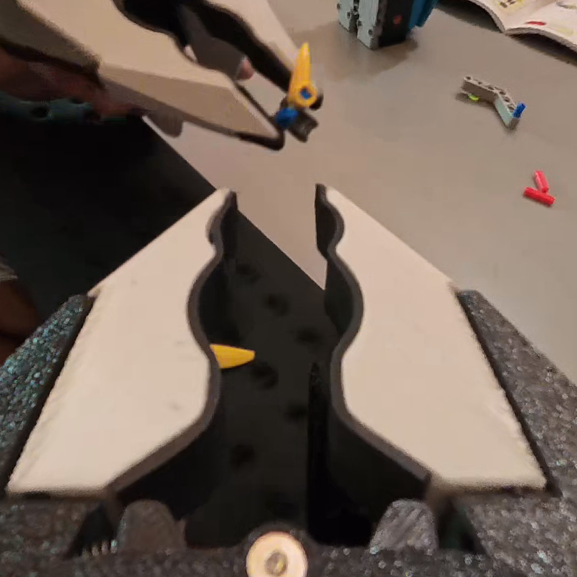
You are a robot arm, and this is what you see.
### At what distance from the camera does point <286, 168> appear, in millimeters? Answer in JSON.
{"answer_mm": 291}

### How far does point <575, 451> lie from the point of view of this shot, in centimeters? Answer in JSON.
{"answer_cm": 6.9}

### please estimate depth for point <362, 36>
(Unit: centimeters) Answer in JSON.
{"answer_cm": 37.4}

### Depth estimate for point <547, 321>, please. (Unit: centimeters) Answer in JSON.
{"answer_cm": 23.5}

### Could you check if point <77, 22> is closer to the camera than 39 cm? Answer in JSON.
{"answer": true}

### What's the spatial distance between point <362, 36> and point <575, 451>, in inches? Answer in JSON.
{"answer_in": 14.8}

